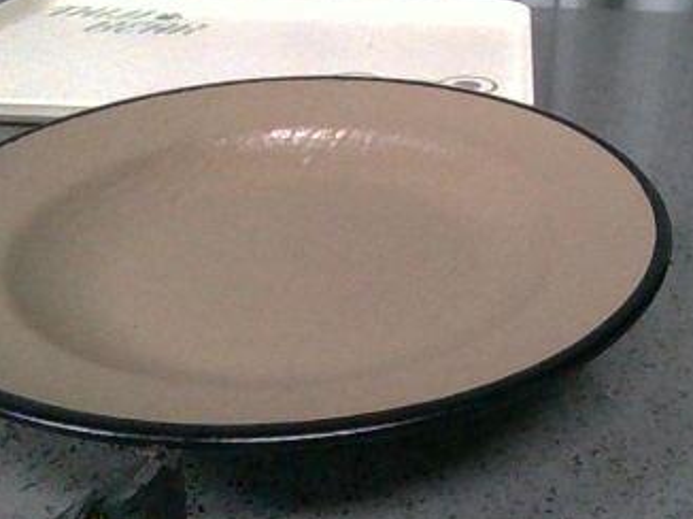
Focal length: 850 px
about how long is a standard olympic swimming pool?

an olympic swimming pool is 50 metres long.

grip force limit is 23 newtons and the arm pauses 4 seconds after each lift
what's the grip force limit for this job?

23 newtons

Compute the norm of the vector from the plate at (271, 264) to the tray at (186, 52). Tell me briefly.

Around 0.334 m.

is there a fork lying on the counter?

no, there isn't

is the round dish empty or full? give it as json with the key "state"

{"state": "empty"}

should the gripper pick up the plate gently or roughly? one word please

gently

